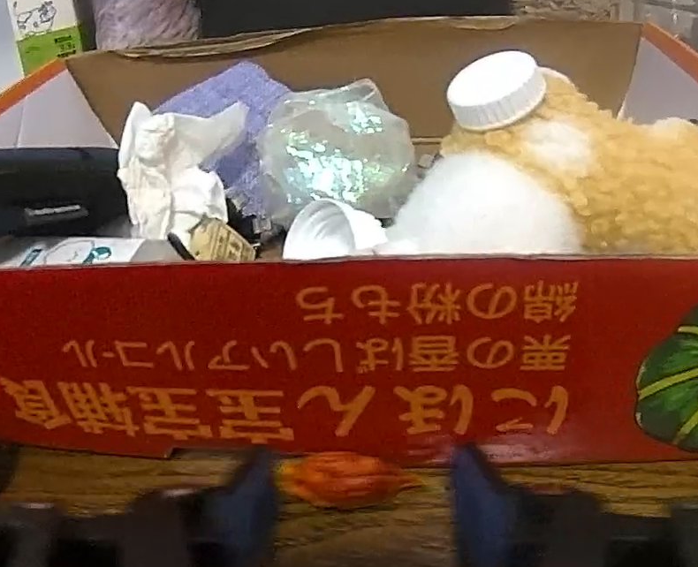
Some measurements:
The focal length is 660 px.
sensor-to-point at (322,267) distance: 0.133 meters
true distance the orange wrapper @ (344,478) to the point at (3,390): 0.103 meters
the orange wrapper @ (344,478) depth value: 0.162 meters
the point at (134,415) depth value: 0.171 meters
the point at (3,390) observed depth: 0.172 meters
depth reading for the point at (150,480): 0.178 meters
